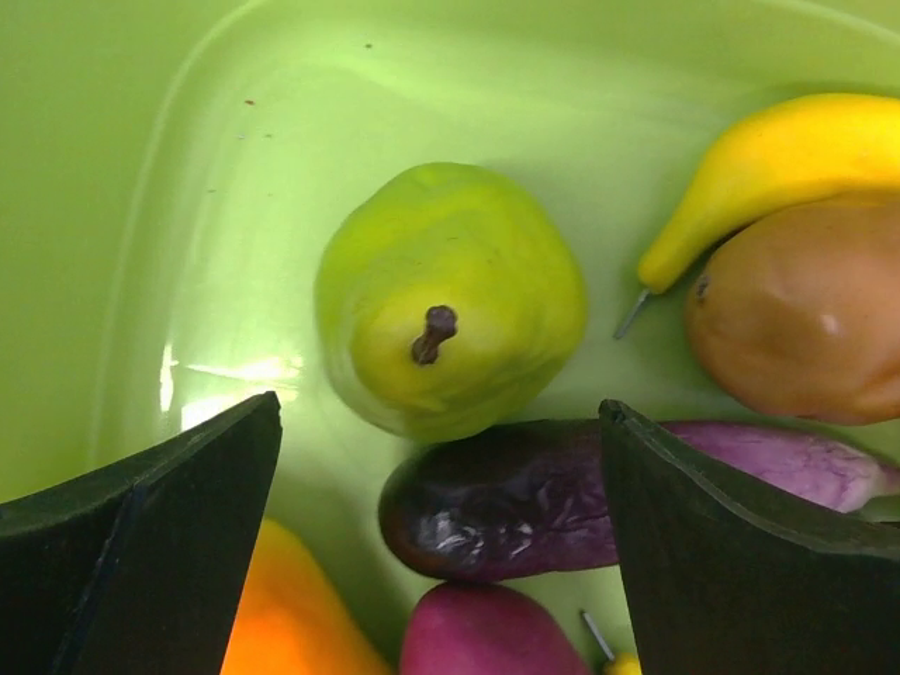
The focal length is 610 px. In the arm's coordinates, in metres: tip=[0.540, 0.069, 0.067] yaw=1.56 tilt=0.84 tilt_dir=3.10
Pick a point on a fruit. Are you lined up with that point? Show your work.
Fruit: pixel (851, 317)
Where the gripper would land if lowered vertically: (434, 411)
Offset right in the picture ≈ 0.102 m
Offset up in the picture ≈ 0.023 m
Picture right, in the arm's axes = (cos(yaw), sin(yaw)) = (cos(1.56), sin(1.56)) = (0.011, 1.000)
Picture up, in the arm's axes = (-sin(yaw), cos(yaw)) = (-1.000, 0.011)
Move = offset right × picture right + offset up × picture up = 0.102 × (0.011, 1.000) + 0.023 × (-1.000, 0.011) = (-0.022, 0.102) m
Goal = tip + move = (0.540, 0.069) + (-0.022, 0.102) = (0.518, 0.171) m
Length of the move = √((-0.022)² + 0.102²) = 0.104 m
Lined up (within 0.02 m)? 0.104 ≥ 0.02, so no
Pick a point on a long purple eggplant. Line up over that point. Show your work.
Long purple eggplant: pixel (490, 512)
Where the gripper would land if lowered vertically: (434, 411)
Offset right in the picture ≈ 0.014 m
Offset up in the picture ≈ -0.029 m
Picture right, in the arm's axes = (cos(yaw), sin(yaw)) = (cos(1.56), sin(1.56)) = (0.011, 1.000)
Picture up, in the arm's axes = (-sin(yaw), cos(yaw)) = (-1.000, 0.011)
Move = offset right × picture right + offset up × picture up = 0.014 × (0.011, 1.000) + (-0.029) × (-1.000, 0.011) = (0.029, 0.014) m
Goal = tip + move = (0.540, 0.069) + (0.029, 0.014) = (0.569, 0.083) m
Length of the move = √(0.029² + 0.014²) = 0.032 m
Lined up before the move (within 0.02 m)? 0.032 ≥ 0.02, so no
